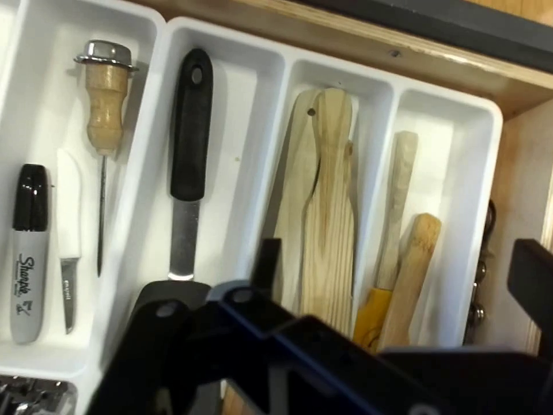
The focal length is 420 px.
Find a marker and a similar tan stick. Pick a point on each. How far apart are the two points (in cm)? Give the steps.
Marker: at (29, 253), depth ≈ 32.6 cm
Similar tan stick: at (410, 271), depth ≈ 38.1 cm
Gap in the image plane ≈ 30.7 cm
Depth gap = 38.1 − 32.6 = 5.5 cm
Distance = √(gap in the image plane² + depth gap²) = √(30.7² + 5.5²) = 31.2 cm
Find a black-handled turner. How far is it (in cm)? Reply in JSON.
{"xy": [191, 126], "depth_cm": 34.6}
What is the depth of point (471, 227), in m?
0.367
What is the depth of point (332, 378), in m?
0.079
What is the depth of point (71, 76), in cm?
34.3
